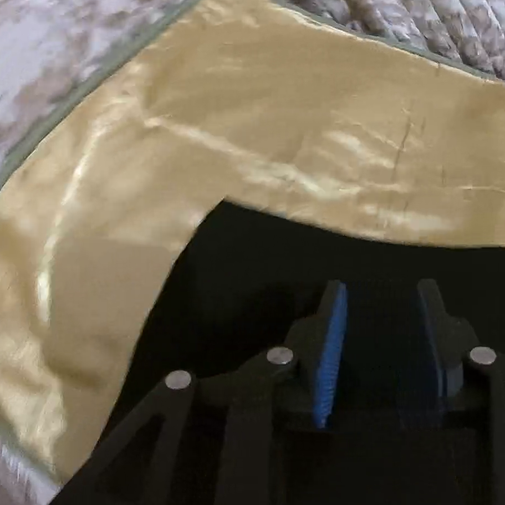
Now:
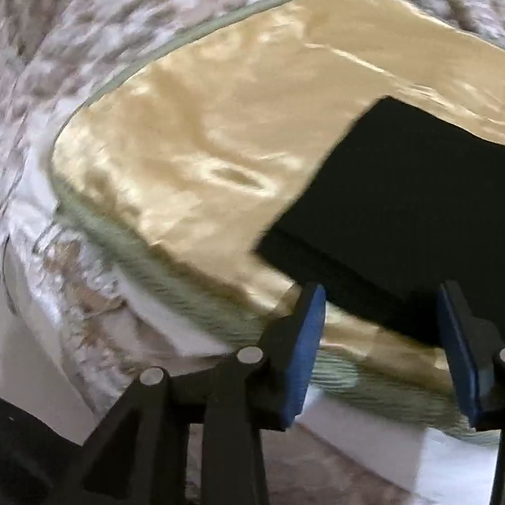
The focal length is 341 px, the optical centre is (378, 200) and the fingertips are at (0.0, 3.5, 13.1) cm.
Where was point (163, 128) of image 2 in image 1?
[5, 312]
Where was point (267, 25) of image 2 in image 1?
[100, 107]
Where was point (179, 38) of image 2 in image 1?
[9, 162]
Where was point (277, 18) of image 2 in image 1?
[112, 93]
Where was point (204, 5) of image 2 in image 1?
[26, 111]
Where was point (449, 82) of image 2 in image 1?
[322, 142]
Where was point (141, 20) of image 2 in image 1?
out of view
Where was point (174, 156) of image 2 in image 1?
[17, 352]
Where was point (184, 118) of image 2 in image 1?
[19, 289]
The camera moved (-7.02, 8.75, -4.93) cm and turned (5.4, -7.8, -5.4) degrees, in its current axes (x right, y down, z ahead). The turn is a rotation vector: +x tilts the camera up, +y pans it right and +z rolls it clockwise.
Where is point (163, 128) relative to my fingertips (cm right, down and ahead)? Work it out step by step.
Same point in image 1: (5, 312)
Lens distortion: too large to triangulate
Depth by eye ≈ 15.3 cm
Right of the camera ≈ -11.4 cm
Down from the camera ≈ -3.8 cm
Offset = (right, down, depth) − fingertips = (-11.4, -3.8, 15.3) − (0.0, 3.5, 13.1) = (-11.4, -7.3, 2.2) cm
Between the fingers? no
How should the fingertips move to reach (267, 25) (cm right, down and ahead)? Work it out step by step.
Same point in image 1: (100, 107)
Lens distortion: large, but it has little effect on this depth
With the camera's turn undone = (100, 107) rotated by (-5.4, 7.8, 5.4) degrees = (182, 127)
Parallax in y = 127 − 25 = 102 px
Pixels from centre = 127 − 200 = -73 px
Depth = (focal length × move down − pixels from centre × move ahead) ÷ parallax = (341 × 8.75 − (-73) × (-4.93)) ÷ 102 = (2983.75 − 359.89) ÷ 102 = 2623.86 ÷ 102 = 25.7 cm
Right of the camera ≈ -9.6 cm
Down from the camera ≈ -15.2 cm
Offset = (right, down, depth) − fingertips = (-9.6, -15.2, 25.7) − (0.0, 3.5, 13.1) = (-9.6, -18.7, 12.6) cm
Between the fingers? no
